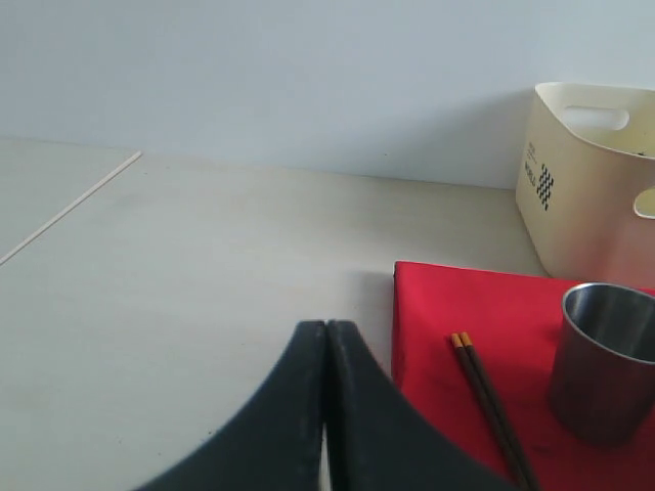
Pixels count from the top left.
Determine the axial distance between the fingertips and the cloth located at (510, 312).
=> Roughly 25.0 centimetres
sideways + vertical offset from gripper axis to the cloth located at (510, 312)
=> Right 14.5 centimetres and down 13.6 centimetres
